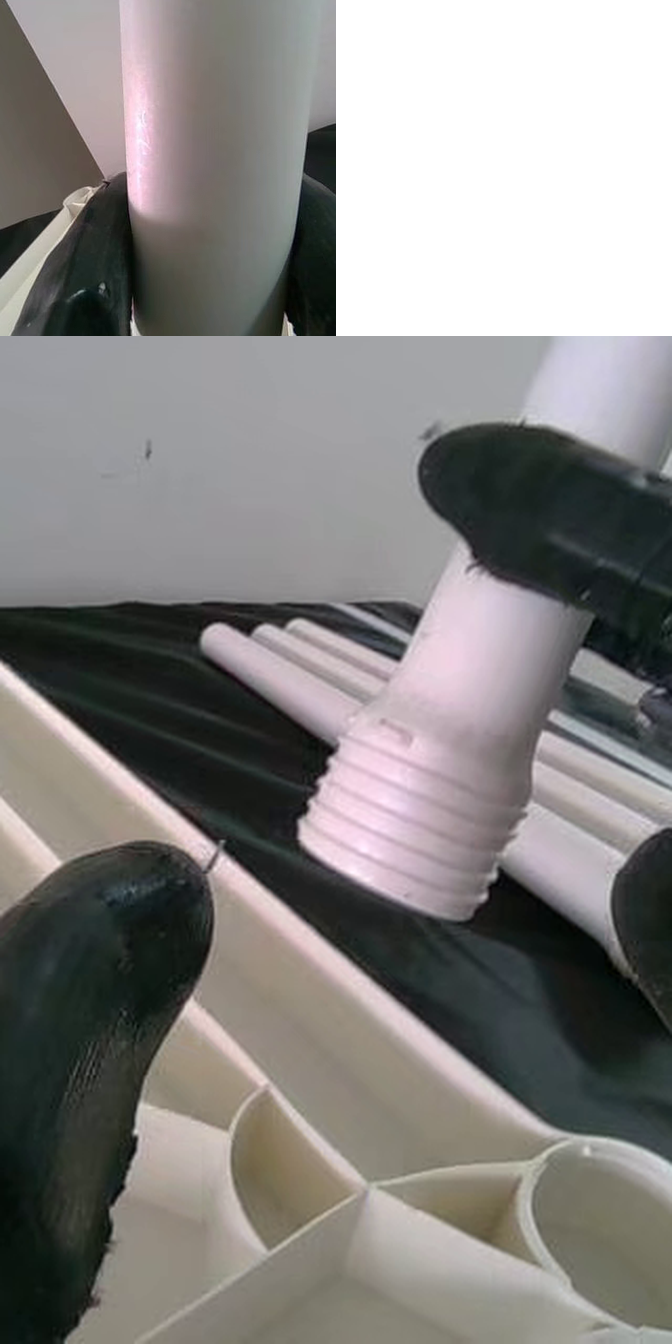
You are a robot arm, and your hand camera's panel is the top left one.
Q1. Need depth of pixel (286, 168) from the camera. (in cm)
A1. 6.3

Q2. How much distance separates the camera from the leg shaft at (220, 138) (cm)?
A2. 5.8

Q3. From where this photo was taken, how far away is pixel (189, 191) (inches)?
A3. 2.4

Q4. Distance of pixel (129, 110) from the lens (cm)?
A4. 6.6

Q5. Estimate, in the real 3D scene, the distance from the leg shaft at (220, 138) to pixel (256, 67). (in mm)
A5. 13

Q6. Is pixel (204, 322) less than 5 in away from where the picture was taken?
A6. yes

